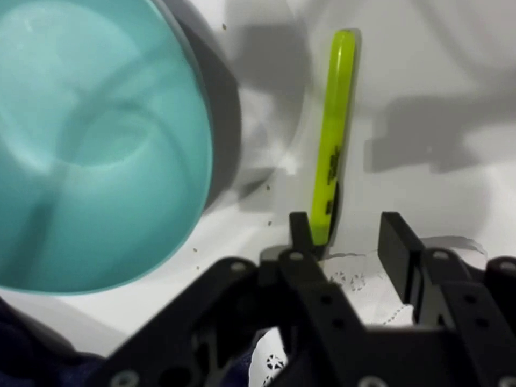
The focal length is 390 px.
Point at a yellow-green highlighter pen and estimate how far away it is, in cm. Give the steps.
Location: (332, 135)
Edge pixels: (318, 246), (346, 30)
Apparent size = √((346 − 318)² + (246 − 30)²) = 218 px
Physical size ≈ 13.0 cm
Distance = focal length × physical size ÷ apparent size = 390 × 13.0 ÷ 218 = 23.3 cm
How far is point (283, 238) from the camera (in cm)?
26.8
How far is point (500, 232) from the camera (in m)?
0.266
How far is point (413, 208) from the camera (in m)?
0.256
